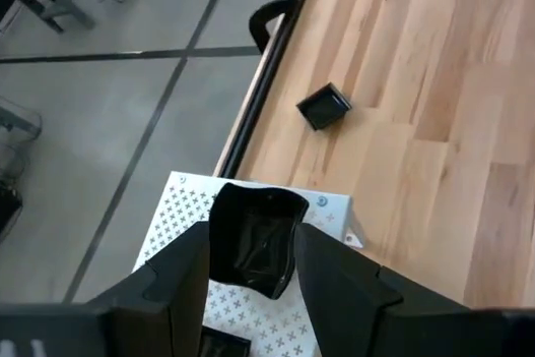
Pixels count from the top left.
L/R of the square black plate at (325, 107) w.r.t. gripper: Right.
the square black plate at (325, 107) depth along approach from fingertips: 16 inches.
